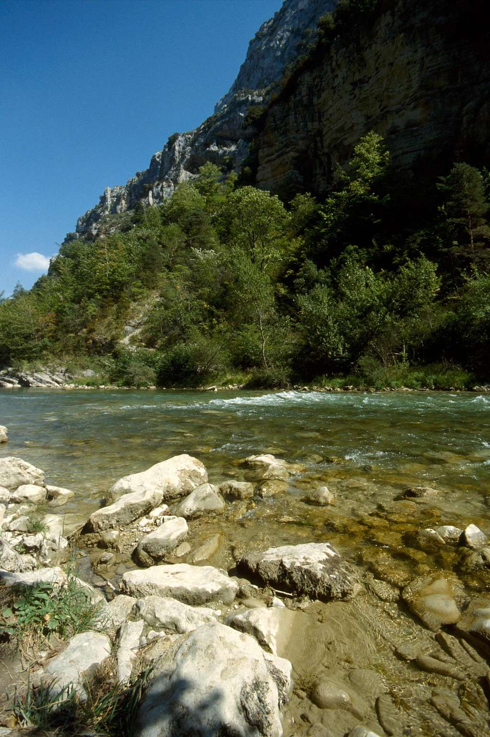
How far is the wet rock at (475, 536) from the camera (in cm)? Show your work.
Edge pixels: (465, 528), (483, 547)
Physical size ≈ 25.4 cm
Size in pixels = √((483 - 465)² + (547 - 528)²) = 26 px
Focal length ≈ 350 px
Distance from the camera = focal length × physical size / size in pixels = 350 × 25.4 / 26 = 341.9 cm
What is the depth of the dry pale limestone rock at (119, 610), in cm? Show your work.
Edge pixels: (129, 596), (102, 629)
Physical size ≈ 29.1 cm
Size in pixels = √((129 - 102)² + (629 - 596)²) = 43 px
Distance from the camera = focal length × physical size / size in pixels = 350 × 29.1 / 43 = 236.9 cm
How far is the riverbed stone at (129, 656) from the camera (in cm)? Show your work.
Edge pixels: (134, 621), (119, 682)
Physical size ≈ 36.6 cm
Size in pixels = √((134 - 119)² + (682 - 621)²) = 63 px
Distance from the camera = focal length × physical size / size in pixels = 350 × 36.6 / 63 = 203.3 cm
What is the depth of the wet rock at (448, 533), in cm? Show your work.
Edge pixels: (434, 528), (459, 538)
Physical size ≈ 27.0 cm
Size in pixels = √((459 - 434)² + (538 - 528)²) = 27 px
Distance from the camera = focal length × physical size / size in pixels = 350 × 27.0 / 27 = 350.0 cm
